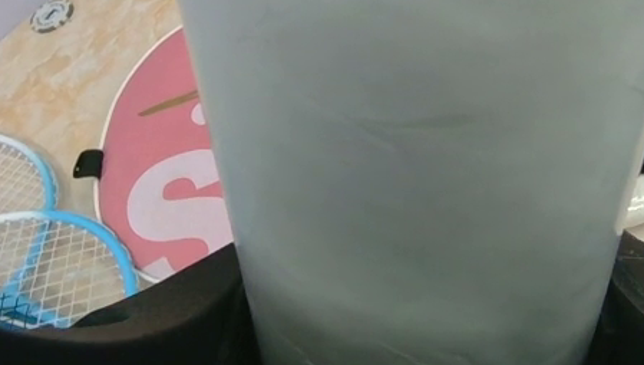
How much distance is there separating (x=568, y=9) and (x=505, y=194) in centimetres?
2.2

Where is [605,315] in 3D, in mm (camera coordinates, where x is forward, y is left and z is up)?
(87, -42, -20)

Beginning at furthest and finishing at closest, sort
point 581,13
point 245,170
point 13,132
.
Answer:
point 13,132 > point 245,170 > point 581,13

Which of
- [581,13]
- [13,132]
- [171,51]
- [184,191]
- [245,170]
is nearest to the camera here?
[581,13]

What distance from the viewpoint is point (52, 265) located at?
17.05 inches

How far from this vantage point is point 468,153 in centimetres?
6.5

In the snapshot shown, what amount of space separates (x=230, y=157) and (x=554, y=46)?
0.136 feet

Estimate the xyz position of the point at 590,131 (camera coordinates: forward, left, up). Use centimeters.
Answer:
(6.5, -3.0, 0.5)

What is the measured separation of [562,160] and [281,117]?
31mm

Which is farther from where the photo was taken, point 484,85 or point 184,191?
point 184,191

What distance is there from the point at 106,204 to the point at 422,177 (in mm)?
400

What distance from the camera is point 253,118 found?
7.1 centimetres

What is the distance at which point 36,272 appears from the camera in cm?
43.5

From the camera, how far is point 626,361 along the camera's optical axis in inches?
3.12

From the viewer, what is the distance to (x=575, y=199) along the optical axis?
2.77 inches

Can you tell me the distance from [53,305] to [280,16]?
40.2 centimetres

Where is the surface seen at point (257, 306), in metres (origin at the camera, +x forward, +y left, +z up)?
(0.095, 0.009, -0.018)

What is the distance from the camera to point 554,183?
0.068 m

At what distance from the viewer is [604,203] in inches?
2.88

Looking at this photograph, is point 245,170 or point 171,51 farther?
point 171,51

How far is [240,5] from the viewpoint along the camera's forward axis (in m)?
0.063
